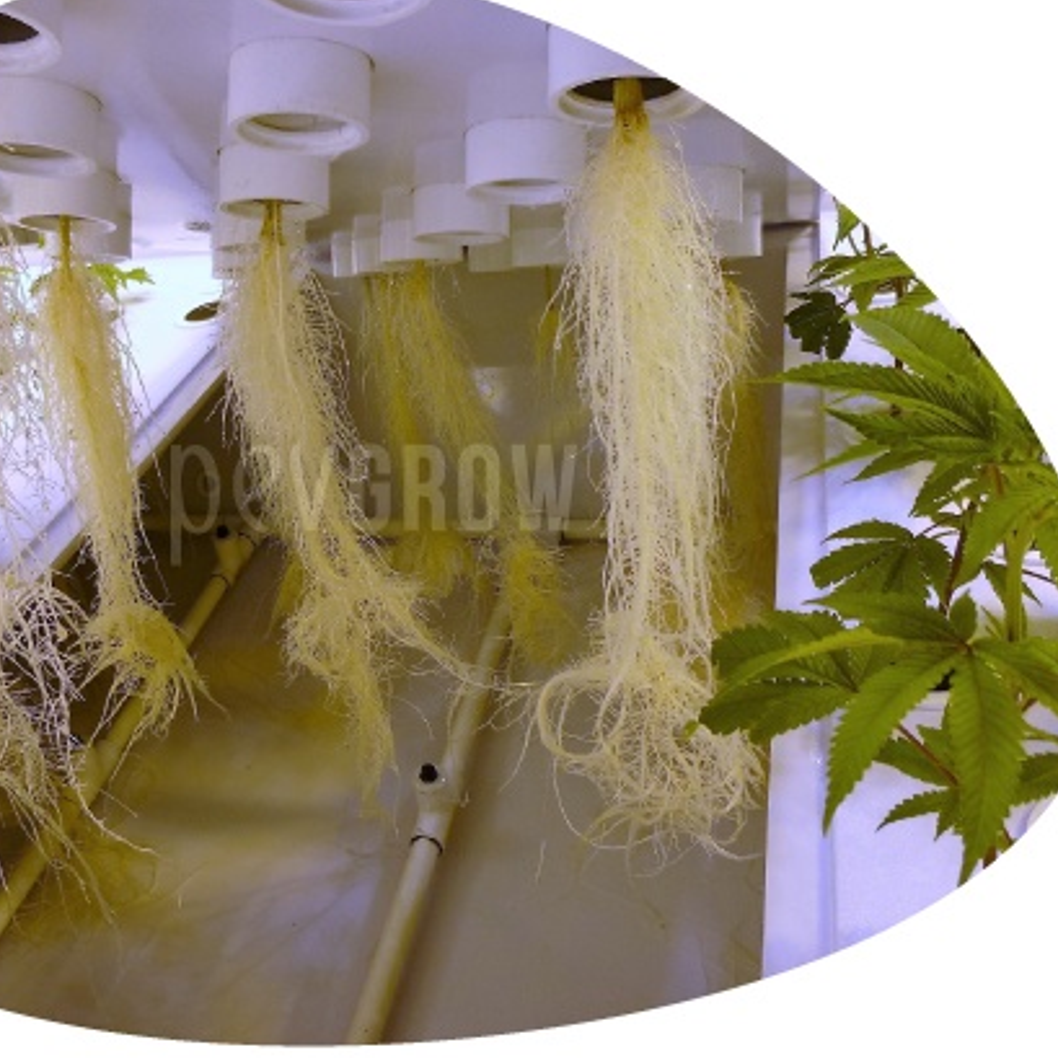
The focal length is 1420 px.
Input: Check the length of the hanging white root seen at [650, 503]. Answer in centimetres.
Output: about 35.4 cm
Input: Give me the depth of the hanging white root seen at [650, 503]. Answer in centimetres.
Output: about 65.8 cm
Input: Could you work out the distance between the white pvc pipe seen at [91, 777] and the hanging white root seen at [650, 503]? Answer in centimetres.
Output: about 50.6 cm
